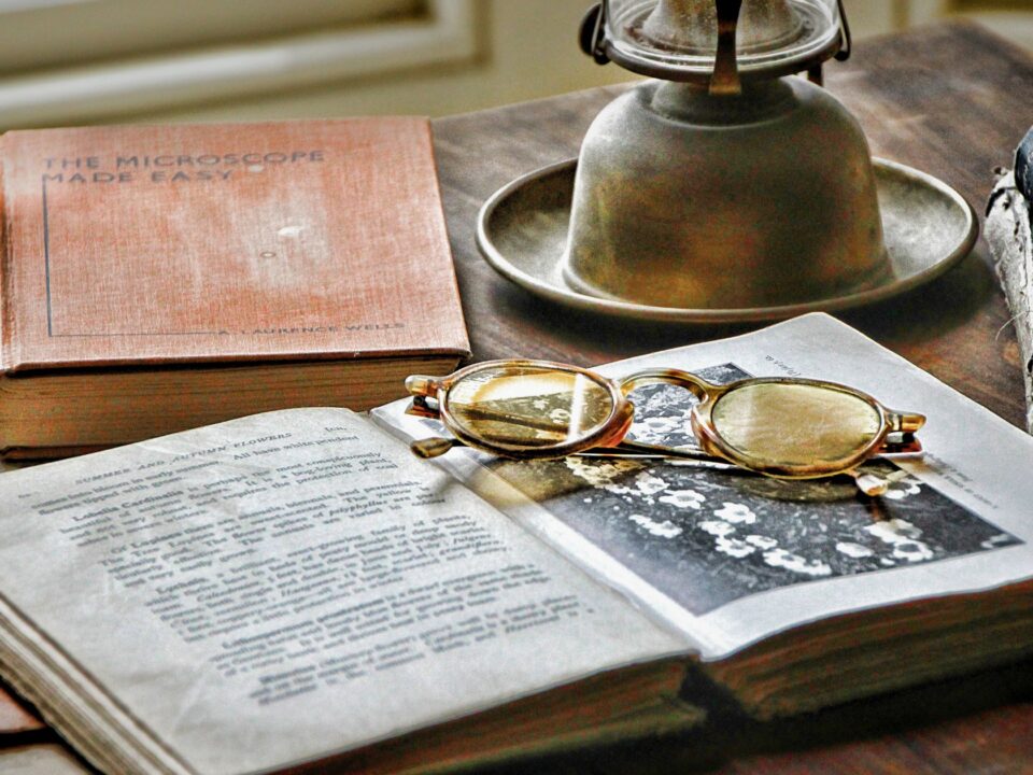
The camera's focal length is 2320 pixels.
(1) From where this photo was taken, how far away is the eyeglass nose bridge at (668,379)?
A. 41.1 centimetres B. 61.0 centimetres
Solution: B
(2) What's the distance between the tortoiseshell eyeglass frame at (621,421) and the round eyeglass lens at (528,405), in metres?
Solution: 0.028 metres
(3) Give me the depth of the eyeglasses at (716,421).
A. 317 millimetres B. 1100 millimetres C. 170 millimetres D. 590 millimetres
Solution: D
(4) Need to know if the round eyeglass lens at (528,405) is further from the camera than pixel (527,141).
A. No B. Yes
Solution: A
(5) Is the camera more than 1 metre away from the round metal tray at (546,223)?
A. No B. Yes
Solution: A
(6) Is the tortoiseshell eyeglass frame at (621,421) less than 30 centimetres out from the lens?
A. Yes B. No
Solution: B
